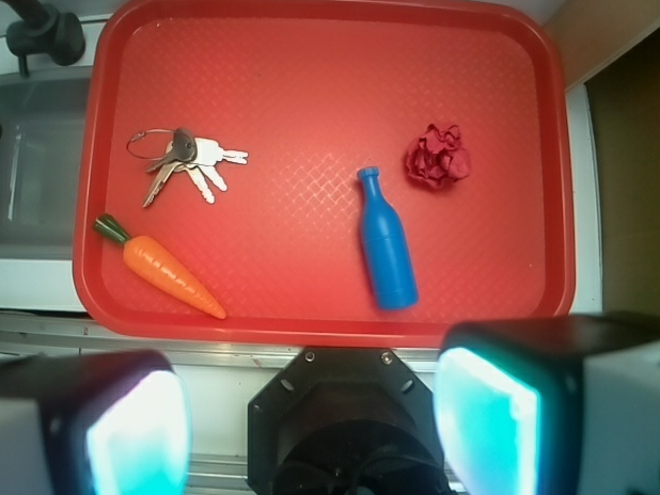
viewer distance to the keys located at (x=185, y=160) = 27.8 centimeters.
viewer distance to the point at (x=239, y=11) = 30.0 centimeters.
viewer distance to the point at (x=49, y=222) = 29.3 centimeters.
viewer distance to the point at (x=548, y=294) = 29.5 centimeters.
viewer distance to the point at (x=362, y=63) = 30.6 centimeters.
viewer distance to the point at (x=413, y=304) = 29.0 centimeters.
